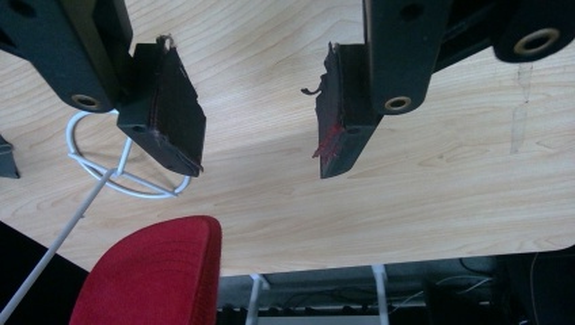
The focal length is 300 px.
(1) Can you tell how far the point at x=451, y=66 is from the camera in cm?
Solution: About 22.3 cm.
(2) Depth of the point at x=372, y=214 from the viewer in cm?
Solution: About 35.8 cm.
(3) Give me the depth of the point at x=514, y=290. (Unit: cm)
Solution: About 118.3 cm.
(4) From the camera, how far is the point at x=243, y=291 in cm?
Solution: About 206.4 cm.
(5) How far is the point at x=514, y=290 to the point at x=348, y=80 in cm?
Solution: About 152.9 cm.
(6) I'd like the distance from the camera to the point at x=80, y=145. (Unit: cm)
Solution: About 32.9 cm.
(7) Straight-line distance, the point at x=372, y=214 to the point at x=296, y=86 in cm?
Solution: About 19.4 cm.
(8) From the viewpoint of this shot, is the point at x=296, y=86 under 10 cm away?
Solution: No.
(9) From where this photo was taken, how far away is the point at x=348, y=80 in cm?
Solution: About 7.6 cm.
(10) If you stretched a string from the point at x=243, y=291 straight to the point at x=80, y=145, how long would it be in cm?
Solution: About 197.1 cm.
